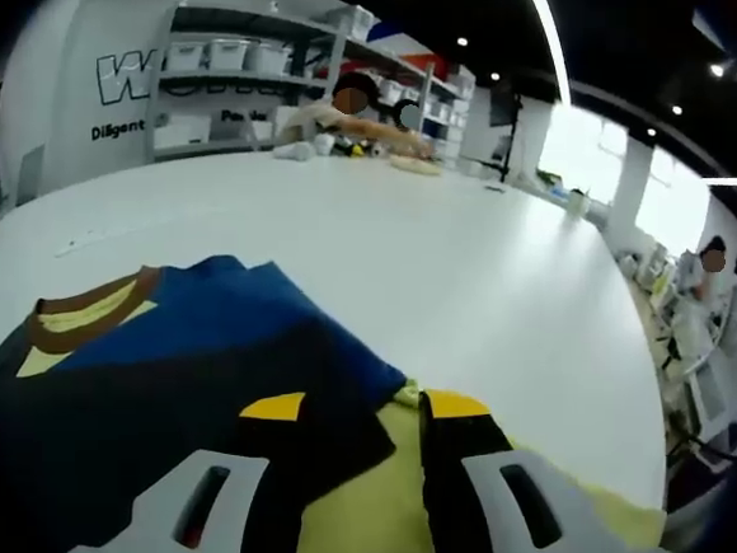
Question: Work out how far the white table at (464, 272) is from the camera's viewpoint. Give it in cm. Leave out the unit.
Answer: 27.8

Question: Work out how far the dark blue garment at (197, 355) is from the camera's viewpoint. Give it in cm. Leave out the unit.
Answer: 12.0

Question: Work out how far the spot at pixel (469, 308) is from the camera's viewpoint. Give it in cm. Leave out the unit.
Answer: 22.0

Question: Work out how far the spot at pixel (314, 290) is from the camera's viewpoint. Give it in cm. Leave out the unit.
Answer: 20.6

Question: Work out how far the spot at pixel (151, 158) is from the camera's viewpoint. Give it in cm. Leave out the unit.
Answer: 120.7

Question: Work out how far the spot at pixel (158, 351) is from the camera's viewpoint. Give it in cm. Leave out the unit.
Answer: 11.3

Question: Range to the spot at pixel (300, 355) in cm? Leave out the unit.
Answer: 13.7

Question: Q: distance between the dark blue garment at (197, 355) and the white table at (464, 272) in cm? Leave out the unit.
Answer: 25.5

